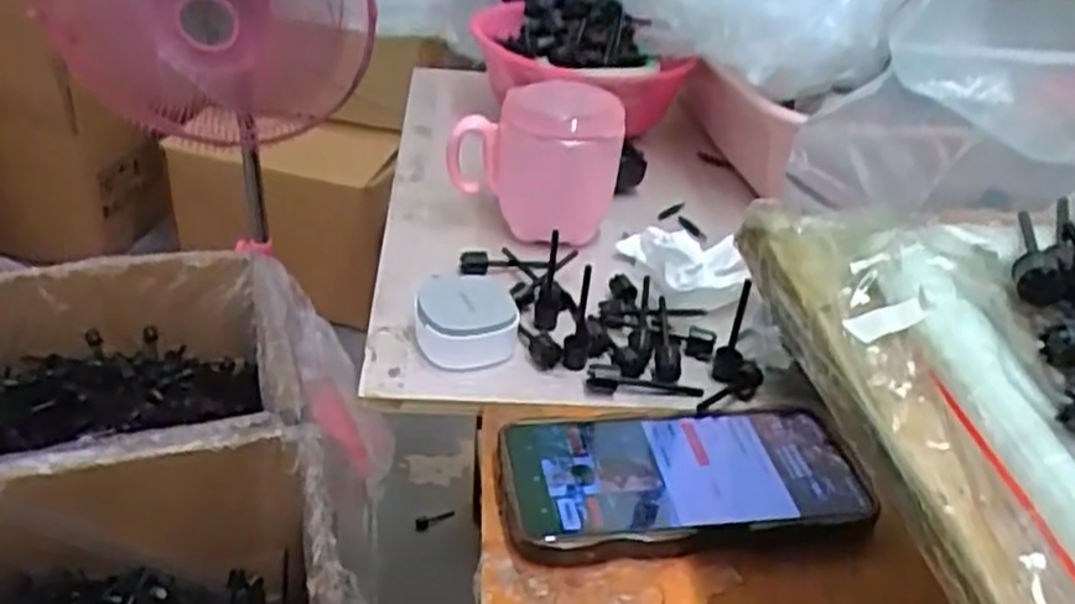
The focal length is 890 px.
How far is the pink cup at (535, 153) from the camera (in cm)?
58.3
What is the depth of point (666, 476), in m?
0.402
